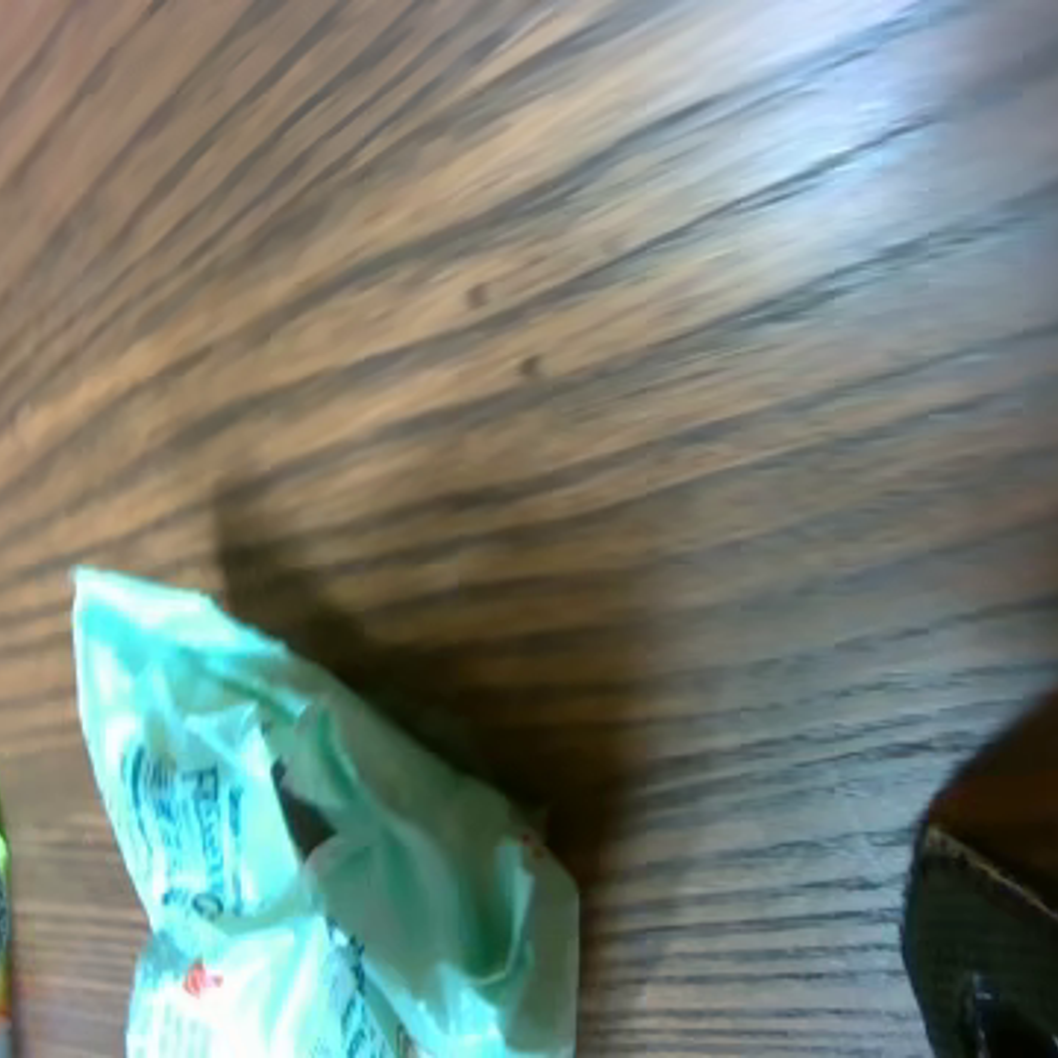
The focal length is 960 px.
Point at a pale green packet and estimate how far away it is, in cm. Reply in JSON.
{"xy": [371, 944], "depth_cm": 9.8}
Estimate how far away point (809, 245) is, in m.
0.079
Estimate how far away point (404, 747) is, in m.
0.113
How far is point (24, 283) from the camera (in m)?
0.133
